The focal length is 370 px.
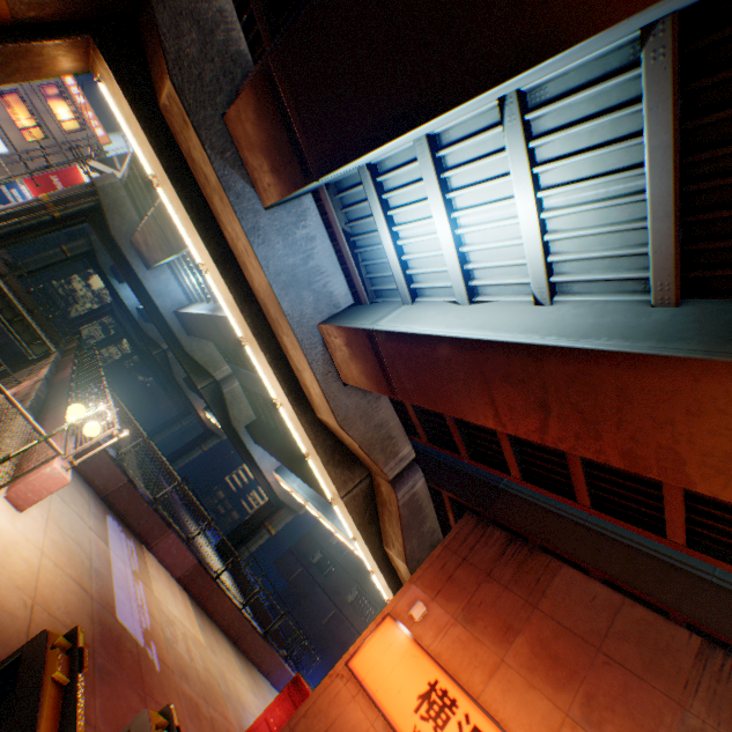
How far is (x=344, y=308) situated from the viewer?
11.2 meters

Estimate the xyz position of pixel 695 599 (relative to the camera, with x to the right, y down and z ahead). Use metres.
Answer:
(7.56, 5.36, 8.49)

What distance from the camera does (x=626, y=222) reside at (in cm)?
527

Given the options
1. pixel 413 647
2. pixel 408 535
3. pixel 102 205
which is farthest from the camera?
pixel 102 205

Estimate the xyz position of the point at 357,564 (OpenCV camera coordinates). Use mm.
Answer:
(-898, 22137, 41224)

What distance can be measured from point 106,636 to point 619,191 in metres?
11.7

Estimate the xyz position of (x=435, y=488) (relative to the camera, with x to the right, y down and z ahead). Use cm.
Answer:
(286, 506, 1527)

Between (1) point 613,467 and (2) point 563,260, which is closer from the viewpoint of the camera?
(2) point 563,260

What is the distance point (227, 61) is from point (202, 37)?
1.91 feet

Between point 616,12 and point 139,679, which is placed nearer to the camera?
point 616,12

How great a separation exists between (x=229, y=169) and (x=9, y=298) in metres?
26.1

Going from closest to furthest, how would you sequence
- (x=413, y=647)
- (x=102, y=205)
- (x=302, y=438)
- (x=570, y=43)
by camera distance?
(x=570, y=43), (x=413, y=647), (x=302, y=438), (x=102, y=205)

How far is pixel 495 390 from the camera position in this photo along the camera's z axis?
679cm

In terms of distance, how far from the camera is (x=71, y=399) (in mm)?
12549

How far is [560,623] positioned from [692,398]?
24.5ft

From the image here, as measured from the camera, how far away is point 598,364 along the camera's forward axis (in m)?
5.03

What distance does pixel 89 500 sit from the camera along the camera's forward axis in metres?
11.5

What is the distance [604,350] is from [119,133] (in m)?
74.3

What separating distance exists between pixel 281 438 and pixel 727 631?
985 inches

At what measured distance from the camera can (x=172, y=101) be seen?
8.26 m

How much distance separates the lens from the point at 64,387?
48.5 ft

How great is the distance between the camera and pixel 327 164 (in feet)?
22.6

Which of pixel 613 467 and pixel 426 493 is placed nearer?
pixel 613 467
